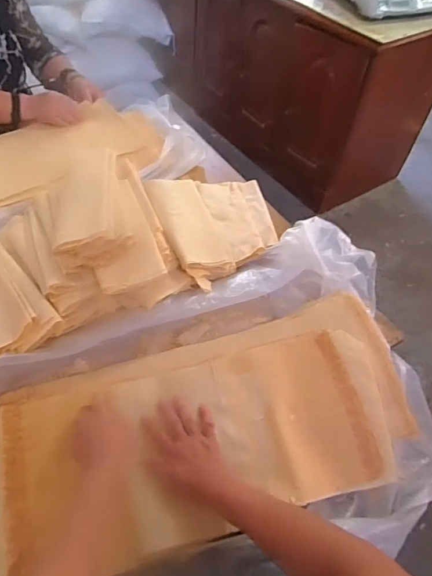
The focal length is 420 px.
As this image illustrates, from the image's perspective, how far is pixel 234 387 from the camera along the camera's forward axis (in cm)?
76.0

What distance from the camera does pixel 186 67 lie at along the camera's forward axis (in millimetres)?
2131

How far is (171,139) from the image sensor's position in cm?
104.7

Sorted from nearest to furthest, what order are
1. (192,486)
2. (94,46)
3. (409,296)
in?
(192,486) < (409,296) < (94,46)

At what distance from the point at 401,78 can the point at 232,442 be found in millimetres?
1400

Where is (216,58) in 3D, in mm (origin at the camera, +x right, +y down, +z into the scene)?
(0, -1045, 1939)

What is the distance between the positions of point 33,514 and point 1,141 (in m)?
0.992

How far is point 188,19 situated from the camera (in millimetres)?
1973

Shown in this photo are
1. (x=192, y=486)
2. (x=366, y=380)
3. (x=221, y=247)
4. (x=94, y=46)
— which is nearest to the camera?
(x=192, y=486)

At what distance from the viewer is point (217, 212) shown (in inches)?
38.85

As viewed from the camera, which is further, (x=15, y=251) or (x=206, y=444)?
(x=15, y=251)

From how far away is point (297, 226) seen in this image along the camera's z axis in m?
0.876

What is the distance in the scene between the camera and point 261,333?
0.848 meters

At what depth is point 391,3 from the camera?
4.447 feet

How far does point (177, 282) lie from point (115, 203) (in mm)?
186

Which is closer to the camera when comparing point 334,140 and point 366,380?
point 366,380

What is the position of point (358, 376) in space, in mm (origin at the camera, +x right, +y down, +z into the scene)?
(263, 164, 793)

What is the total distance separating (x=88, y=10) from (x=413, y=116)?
1.472 meters

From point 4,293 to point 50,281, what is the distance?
0.083 meters

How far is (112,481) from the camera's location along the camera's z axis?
59.5cm

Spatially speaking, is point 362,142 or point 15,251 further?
point 362,142

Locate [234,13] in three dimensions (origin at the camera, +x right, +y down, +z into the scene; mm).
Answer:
(73, -1121, 1748)

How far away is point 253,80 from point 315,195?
56.0cm
